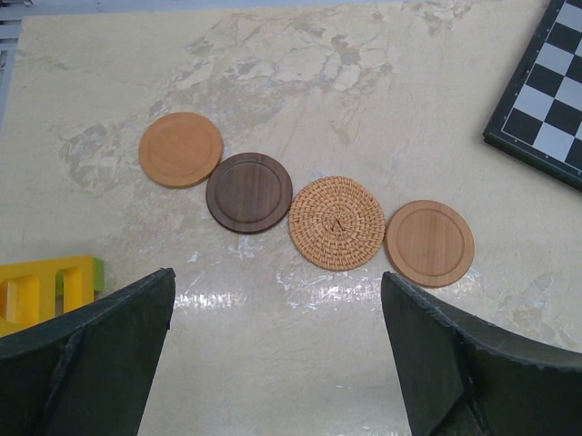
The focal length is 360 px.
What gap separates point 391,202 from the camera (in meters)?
0.374

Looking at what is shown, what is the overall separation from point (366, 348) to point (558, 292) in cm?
20.3

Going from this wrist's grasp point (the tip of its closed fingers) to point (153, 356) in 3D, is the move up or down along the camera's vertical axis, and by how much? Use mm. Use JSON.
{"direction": "down", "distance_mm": 23}

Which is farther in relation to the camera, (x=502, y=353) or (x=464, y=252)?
(x=464, y=252)

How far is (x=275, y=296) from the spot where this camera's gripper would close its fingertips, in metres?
0.202

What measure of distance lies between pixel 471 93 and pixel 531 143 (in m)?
0.092

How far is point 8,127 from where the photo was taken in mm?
392

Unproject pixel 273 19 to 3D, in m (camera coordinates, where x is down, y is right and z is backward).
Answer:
(-0.255, -0.030, -0.445)

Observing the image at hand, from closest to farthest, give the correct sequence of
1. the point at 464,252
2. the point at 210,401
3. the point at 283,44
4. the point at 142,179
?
1. the point at 210,401
2. the point at 464,252
3. the point at 142,179
4. the point at 283,44

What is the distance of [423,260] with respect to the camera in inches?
13.80

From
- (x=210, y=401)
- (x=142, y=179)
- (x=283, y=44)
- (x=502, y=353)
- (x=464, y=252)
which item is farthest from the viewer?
(x=283, y=44)

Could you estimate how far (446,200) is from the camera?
0.376m

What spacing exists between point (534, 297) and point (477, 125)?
19.6 cm

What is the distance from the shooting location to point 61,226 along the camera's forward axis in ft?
1.179

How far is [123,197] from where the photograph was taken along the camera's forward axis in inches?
14.56

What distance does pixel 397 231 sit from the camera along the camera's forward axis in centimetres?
35.8

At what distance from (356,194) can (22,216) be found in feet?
1.135

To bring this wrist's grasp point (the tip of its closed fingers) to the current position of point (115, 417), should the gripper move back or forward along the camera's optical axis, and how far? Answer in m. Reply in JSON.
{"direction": "back", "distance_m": 0.050}

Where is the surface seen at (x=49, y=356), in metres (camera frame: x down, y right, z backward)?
(0.028, -0.050, -0.071)

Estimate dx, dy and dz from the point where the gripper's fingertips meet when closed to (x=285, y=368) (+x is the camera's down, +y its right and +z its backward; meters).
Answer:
(0.111, -0.003, -0.176)

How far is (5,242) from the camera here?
1.159ft

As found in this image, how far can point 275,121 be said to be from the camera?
15.78 inches

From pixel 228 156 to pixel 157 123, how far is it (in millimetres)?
88

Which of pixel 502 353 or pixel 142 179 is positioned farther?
pixel 142 179

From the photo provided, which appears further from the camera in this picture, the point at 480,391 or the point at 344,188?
the point at 344,188

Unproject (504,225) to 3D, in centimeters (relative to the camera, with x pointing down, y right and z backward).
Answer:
(0.5, 21.8, -36.9)

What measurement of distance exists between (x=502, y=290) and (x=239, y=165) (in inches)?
11.62
